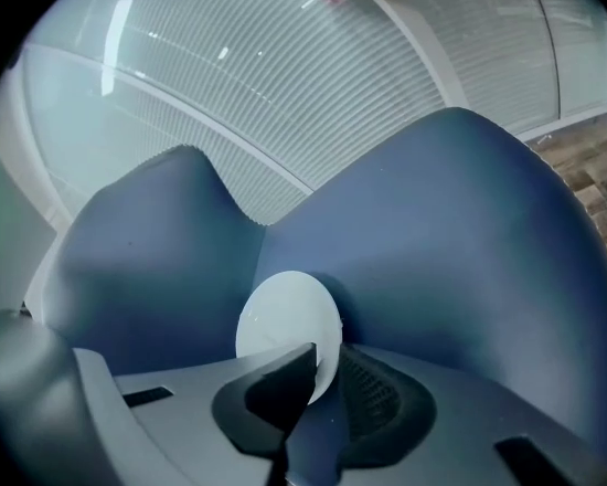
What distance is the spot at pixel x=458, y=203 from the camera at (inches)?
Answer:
about 3.4 inches
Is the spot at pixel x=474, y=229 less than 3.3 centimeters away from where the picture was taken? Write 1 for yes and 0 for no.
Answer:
0
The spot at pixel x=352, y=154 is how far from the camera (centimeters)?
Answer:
about 56.7 centimeters
